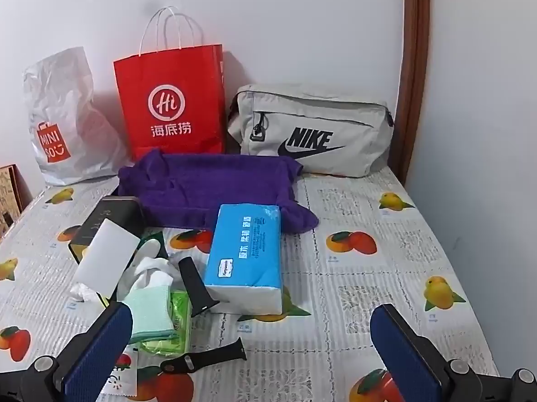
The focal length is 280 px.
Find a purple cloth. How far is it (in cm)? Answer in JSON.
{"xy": [178, 188], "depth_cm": 54.7}
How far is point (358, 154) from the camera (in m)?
0.57
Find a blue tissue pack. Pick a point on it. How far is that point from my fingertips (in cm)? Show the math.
Where the fingertips would meet: at (254, 301), depth ≈ 12.9 cm
Blue tissue pack: at (244, 260), depth ≈ 32.4 cm
Ahead = object depth - fingertip depth = 32.4 - 12.9 = 19.5 cm
Right of the fingertips ≈ -1.0 cm
Down from the fingertips ≈ 0.6 cm
Total distance = √(ahead² + right² + down²) = √(19.5² + (-1.0)² + 0.6²) = 19.5 cm
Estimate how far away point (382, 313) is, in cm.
9.5
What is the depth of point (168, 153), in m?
0.63
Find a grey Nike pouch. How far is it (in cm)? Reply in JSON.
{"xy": [338, 133], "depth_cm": 55.2}
